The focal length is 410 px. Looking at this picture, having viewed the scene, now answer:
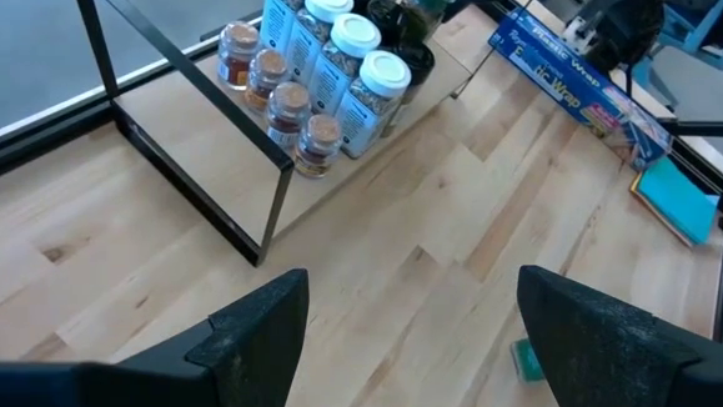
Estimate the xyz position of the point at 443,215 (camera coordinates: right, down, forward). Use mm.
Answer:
(103, 15, 501)

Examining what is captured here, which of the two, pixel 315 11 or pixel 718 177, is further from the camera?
pixel 718 177

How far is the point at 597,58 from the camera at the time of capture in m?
0.699

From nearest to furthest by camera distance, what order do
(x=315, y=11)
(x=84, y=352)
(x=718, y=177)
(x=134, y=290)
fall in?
(x=84, y=352) < (x=134, y=290) < (x=315, y=11) < (x=718, y=177)

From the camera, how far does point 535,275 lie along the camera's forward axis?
0.311ft

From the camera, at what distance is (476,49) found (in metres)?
0.703

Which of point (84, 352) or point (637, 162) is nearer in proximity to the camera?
point (84, 352)

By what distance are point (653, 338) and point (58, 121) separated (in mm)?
477

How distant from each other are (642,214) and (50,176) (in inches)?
30.93

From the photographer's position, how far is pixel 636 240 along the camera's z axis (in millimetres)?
602

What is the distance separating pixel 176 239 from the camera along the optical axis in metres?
0.384

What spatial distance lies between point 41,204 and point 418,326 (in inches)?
14.58

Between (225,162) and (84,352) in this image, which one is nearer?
(84,352)

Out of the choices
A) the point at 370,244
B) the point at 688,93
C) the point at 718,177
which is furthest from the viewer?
the point at 688,93

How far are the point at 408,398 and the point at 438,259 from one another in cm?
15.7

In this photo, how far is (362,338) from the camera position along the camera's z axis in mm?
395

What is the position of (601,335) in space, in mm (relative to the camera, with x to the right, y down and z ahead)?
(43, 24, 70)

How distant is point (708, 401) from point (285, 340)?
0.234 ft

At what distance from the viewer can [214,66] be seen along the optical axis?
43.5cm

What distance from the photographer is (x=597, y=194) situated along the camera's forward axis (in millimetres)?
624

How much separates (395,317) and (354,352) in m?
0.058

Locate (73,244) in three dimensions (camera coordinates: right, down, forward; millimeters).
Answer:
(-250, 35, 354)

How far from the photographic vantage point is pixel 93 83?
1.385 meters
